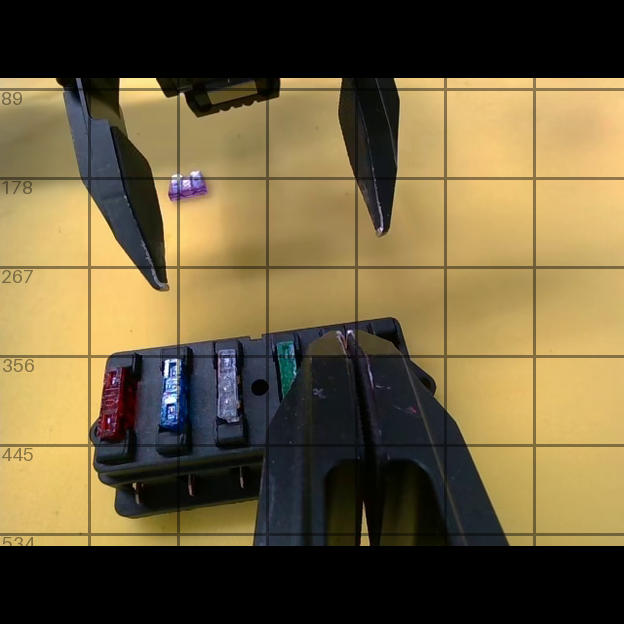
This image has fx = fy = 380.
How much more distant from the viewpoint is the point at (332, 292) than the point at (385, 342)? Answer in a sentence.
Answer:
Compared with the point at (385, 342), the point at (332, 292) is farther from the lens by 6.6 centimeters.
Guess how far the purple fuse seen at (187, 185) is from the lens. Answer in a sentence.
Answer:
From the lens, the purple fuse seen at (187, 185) is about 18.2 centimeters away.
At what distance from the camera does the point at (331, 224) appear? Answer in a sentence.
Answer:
The distance between the lens and the point at (331, 224) is 17.1 centimeters.
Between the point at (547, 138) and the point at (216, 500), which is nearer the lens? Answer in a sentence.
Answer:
Weighing the point at (216, 500) against the point at (547, 138) for camera distance, the nearer is the point at (216, 500).
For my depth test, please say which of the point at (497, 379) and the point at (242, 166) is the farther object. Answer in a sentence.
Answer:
Of the point at (497, 379) and the point at (242, 166), the more distant from the viewpoint is the point at (242, 166).
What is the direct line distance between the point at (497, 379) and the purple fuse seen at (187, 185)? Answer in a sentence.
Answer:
Between the point at (497, 379) and the purple fuse seen at (187, 185), the distance is 15.7 centimeters.
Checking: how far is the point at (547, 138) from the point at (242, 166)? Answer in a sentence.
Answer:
From the point at (547, 138) to the point at (242, 166) it is 16.0 centimeters.
